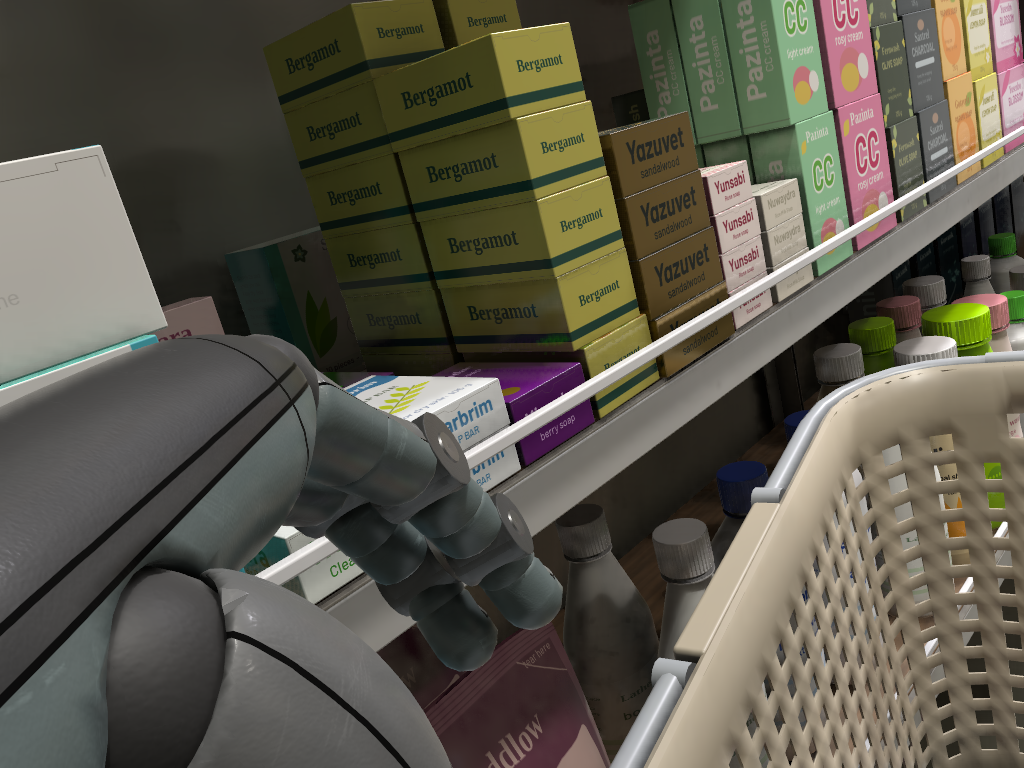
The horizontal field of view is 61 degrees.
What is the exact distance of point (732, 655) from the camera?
1.411 feet

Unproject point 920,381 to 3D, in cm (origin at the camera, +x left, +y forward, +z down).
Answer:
(-29.1, 62.1, -0.2)

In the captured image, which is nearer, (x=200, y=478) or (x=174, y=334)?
(x=200, y=478)

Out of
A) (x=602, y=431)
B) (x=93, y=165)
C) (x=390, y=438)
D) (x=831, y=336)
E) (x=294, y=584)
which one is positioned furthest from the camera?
(x=831, y=336)

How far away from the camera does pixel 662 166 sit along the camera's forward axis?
50.2cm

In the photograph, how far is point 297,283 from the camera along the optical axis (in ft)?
2.234

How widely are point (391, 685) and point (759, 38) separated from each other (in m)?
0.600

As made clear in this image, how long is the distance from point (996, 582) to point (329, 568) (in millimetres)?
524

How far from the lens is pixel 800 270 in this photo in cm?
61.9

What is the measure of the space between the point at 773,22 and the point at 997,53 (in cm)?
49.5

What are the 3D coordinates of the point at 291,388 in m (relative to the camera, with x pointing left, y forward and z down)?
(0.033, 0.130, 0.001)

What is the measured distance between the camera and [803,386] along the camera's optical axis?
1538 mm

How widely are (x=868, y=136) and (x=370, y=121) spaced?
1.384 feet

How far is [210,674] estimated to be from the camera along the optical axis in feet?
0.270

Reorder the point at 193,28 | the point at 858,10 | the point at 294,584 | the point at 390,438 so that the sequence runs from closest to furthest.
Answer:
the point at 390,438, the point at 294,584, the point at 858,10, the point at 193,28

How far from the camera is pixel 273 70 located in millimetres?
531

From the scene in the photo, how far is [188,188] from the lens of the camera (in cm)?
74.3

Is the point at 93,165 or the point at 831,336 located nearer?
the point at 93,165

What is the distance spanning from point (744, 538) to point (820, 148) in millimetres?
312

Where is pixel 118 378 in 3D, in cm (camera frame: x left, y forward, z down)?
(4.8, 10.6, -0.1)

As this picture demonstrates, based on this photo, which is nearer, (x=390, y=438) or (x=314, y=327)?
(x=390, y=438)

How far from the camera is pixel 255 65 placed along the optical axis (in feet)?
2.575

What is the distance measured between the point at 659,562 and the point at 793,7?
402 mm
